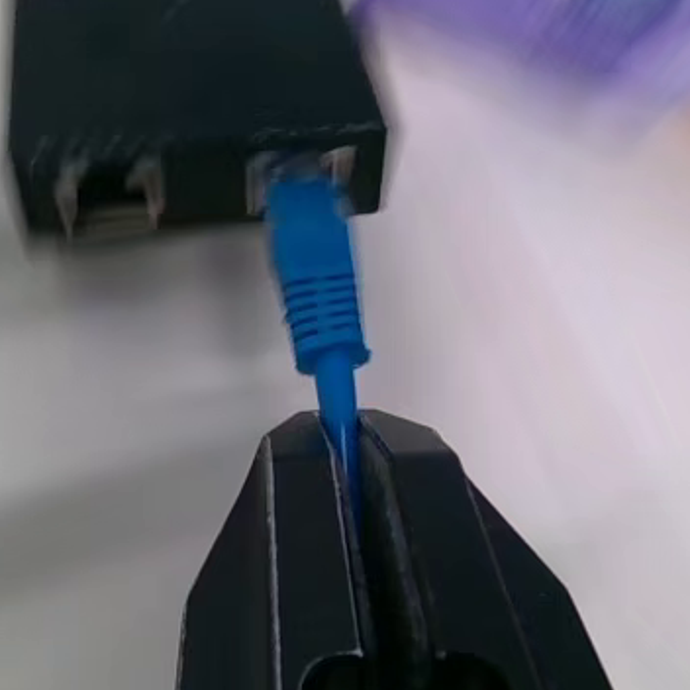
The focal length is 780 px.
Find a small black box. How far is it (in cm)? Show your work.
Pixel: (161, 85)
Edge pixels: (11, 108), (368, 79)
Span in the image = √((368 − 11)² + (108 − 79)²) = 358 px
Real span ≈ 5.2 cm
Depth = focal length × real span ÷ span in the image = 780 × 5.2 ÷ 358 = 11.3 cm
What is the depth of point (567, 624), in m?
0.07
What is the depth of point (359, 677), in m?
0.06
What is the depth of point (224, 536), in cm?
7.2
